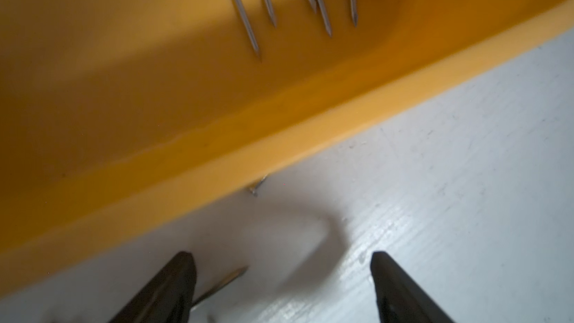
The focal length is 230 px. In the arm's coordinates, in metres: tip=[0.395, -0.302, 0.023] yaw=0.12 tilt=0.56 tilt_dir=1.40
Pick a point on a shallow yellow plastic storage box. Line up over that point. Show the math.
Shallow yellow plastic storage box: at (124, 111)
Going straight down, the gripper lands at: (281, 252)
Offset right in the picture ≈ -0.064 m
Offset up in the picture ≈ 0.057 m
Picture right, in the arm's axes = (cos(yaw), sin(yaw)) = (cos(0.12), sin(0.12)) = (0.993, 0.120)
Picture up, in the arm's axes = (-sin(yaw), cos(yaw)) = (-0.120, 0.993)
Move = offset right · picture right + offset up · picture up = -0.064 · (0.993, 0.120) + 0.057 · (-0.120, 0.993) = (-0.070, 0.049) m
Goal = tip + move = (0.395, -0.302) + (-0.070, 0.049) = (0.325, -0.253) m
Length of the move = √((-0.070)² + 0.049²) = 0.085 m
Already lined up (within 0.02 m)? 0.085 ≥ 0.02, so no
